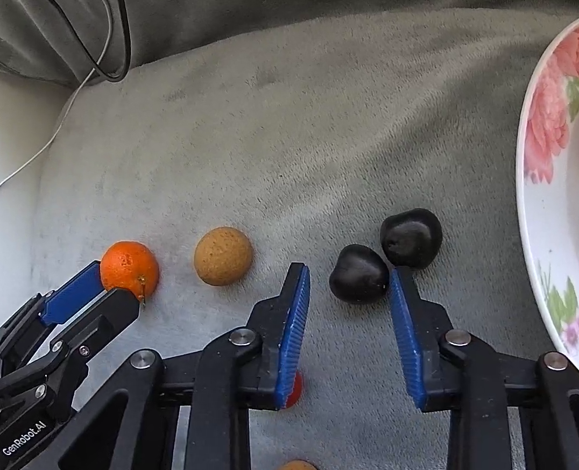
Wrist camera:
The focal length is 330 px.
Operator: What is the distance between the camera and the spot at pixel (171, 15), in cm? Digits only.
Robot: 19.5
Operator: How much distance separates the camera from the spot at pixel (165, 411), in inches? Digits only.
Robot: 2.8
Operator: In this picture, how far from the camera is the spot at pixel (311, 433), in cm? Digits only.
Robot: 14.1
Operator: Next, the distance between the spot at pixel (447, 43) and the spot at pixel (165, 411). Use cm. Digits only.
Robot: 18.3
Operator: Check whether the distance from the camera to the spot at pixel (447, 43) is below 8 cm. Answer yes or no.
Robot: No
